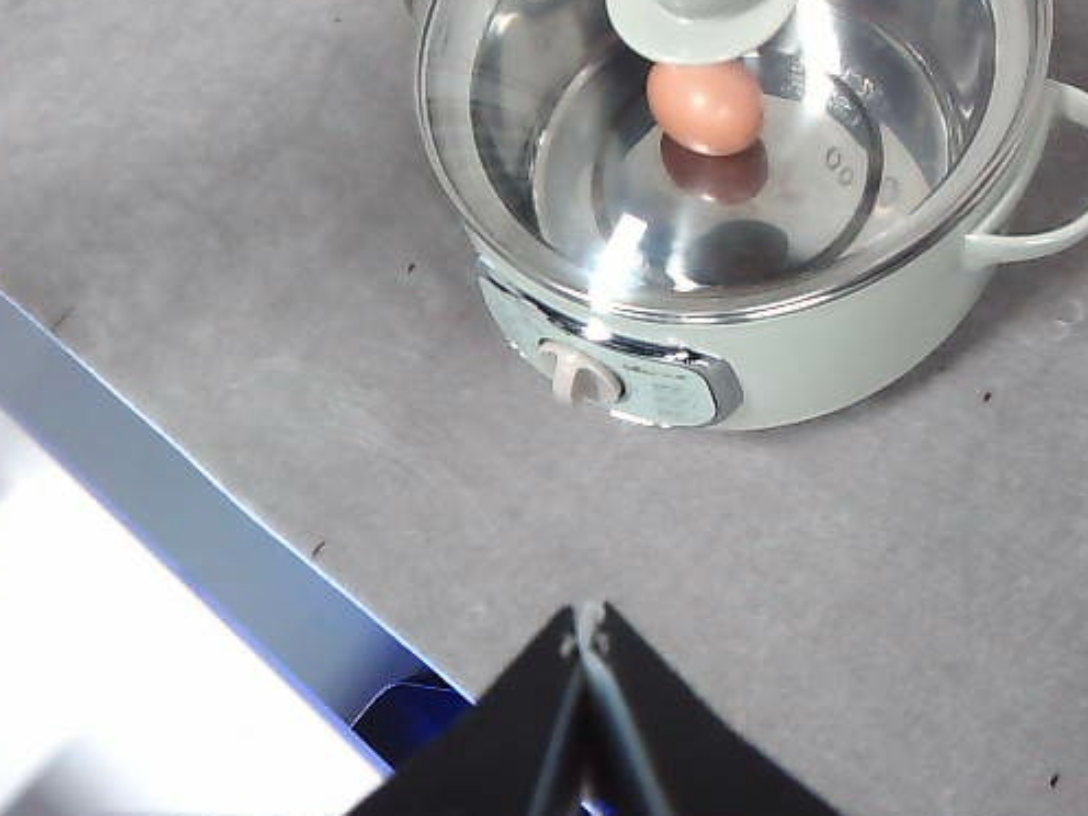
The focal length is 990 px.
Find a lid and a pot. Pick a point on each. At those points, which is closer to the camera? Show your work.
Lid: pixel (922, 49), depth: about 43.3 cm
Pot: pixel (834, 356), depth: about 38.1 cm
Compare the depths: 38.1 < 43.3
Closer to the camera: pot
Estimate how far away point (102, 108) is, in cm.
61.6
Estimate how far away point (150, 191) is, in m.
0.589
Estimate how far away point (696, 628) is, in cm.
44.9
